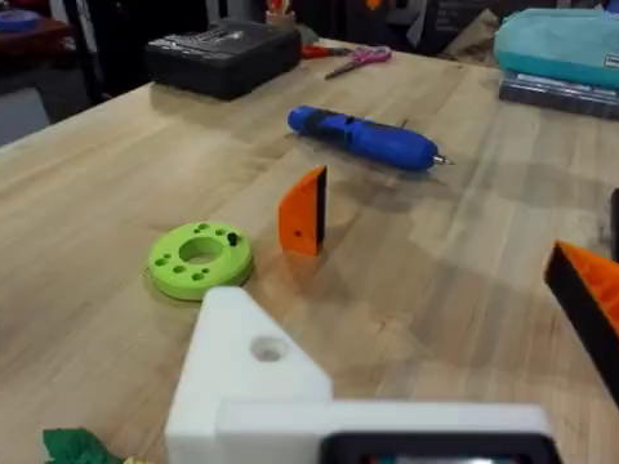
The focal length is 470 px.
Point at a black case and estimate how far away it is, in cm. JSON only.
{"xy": [225, 54], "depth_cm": 71.7}
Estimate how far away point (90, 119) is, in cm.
65.7
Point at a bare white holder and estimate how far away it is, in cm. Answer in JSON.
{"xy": [255, 374], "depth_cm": 12.1}
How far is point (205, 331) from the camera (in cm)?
13.4
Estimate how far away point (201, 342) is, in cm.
13.1
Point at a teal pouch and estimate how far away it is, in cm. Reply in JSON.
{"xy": [573, 47], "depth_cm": 71.7}
